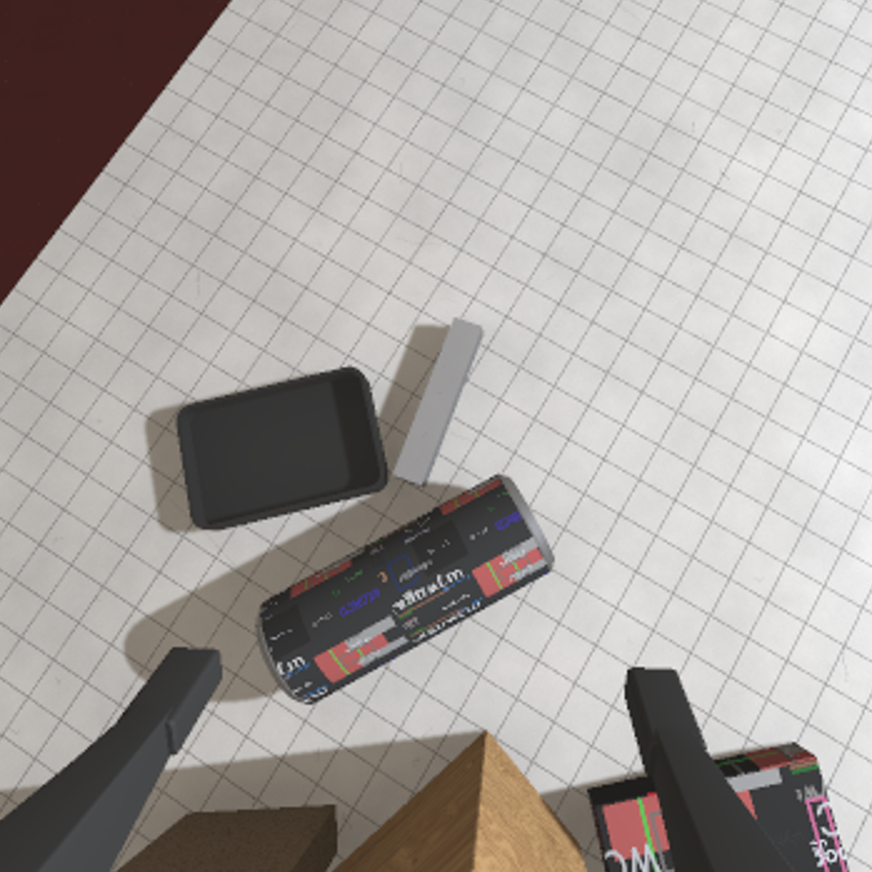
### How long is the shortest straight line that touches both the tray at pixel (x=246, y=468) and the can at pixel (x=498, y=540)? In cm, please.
3

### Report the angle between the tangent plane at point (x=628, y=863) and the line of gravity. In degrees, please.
90

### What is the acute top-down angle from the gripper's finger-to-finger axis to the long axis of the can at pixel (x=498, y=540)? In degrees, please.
31

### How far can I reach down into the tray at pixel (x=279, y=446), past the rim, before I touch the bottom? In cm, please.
1

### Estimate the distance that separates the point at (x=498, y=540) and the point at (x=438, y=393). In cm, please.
9

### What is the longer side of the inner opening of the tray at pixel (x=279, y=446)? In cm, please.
10

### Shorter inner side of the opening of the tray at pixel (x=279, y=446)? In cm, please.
6

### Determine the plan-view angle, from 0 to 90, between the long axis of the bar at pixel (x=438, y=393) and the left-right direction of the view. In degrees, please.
69

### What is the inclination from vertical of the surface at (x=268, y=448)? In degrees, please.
90

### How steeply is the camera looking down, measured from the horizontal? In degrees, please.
78

